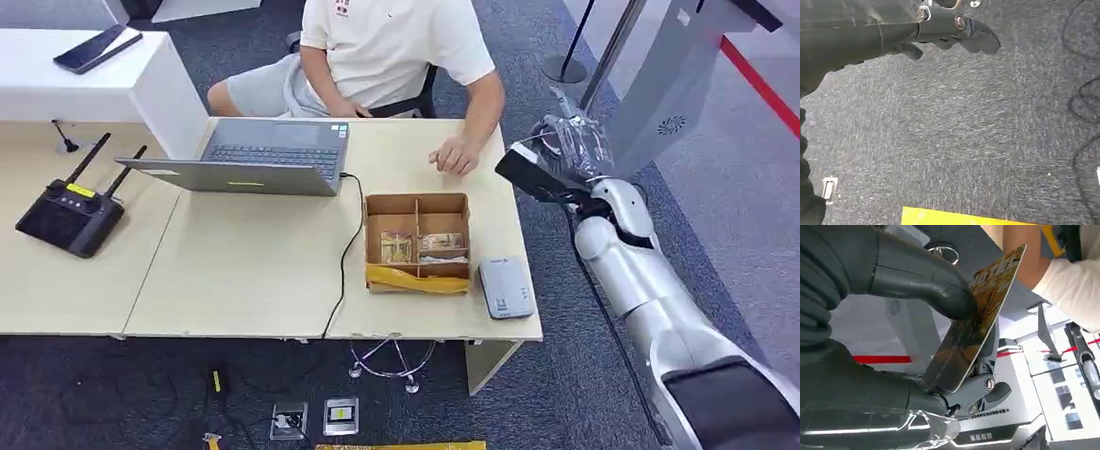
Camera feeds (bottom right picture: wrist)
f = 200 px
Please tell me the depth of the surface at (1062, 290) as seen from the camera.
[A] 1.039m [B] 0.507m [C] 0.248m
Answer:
[B] 0.507m
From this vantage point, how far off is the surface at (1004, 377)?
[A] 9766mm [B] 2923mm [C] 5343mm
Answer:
[C] 5343mm
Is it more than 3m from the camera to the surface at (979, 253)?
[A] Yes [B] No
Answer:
[B] No
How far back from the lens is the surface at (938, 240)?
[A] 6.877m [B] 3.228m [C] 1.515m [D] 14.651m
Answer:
[C] 1.515m
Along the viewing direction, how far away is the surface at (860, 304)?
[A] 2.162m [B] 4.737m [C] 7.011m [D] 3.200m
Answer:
[A] 2.162m
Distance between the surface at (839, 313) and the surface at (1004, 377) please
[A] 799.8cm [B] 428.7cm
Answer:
[B] 428.7cm
